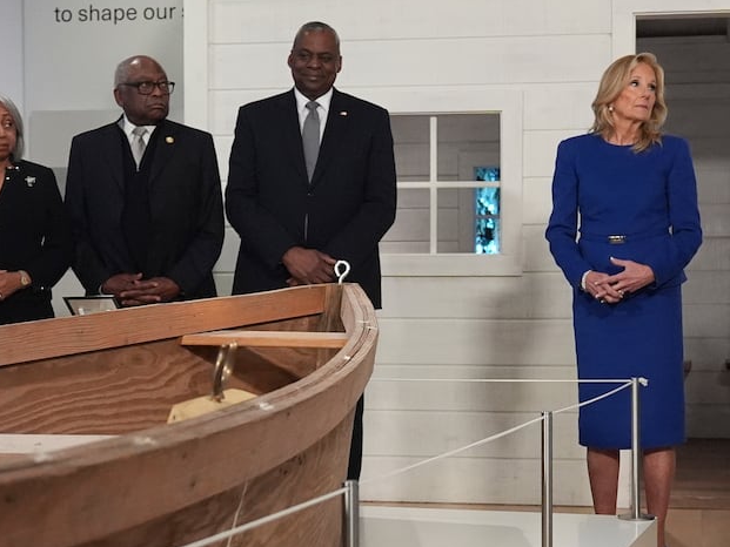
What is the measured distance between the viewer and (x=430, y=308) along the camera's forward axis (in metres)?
6.38

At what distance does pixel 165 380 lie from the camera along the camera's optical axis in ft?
10.9

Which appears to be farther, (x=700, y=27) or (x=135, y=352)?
(x=700, y=27)

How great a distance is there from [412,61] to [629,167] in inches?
89.7

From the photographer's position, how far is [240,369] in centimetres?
350

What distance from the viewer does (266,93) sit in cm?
650

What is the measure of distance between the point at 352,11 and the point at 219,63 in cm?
65

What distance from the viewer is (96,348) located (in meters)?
3.08

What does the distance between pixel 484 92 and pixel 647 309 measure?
2285 mm

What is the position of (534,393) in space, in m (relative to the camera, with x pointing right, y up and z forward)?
(0.73, -0.52, 6.28)

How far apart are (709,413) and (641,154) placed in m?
5.36

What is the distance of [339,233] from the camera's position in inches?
191

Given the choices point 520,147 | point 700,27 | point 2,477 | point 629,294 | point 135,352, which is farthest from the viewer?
point 700,27

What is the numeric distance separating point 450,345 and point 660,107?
7.39 ft

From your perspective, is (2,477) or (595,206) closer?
(2,477)

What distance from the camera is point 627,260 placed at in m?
4.31

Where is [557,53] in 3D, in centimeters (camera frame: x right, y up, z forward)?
(84, 97, 632)

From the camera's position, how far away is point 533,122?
635 centimetres

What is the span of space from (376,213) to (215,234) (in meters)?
0.62

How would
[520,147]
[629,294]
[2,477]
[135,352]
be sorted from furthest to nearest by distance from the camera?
[520,147] → [629,294] → [135,352] → [2,477]

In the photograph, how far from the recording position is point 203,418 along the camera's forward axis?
171 cm

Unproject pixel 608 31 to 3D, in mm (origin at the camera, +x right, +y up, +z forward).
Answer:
(1060, 1058, 6291)

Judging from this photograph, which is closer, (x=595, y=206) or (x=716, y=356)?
(x=595, y=206)
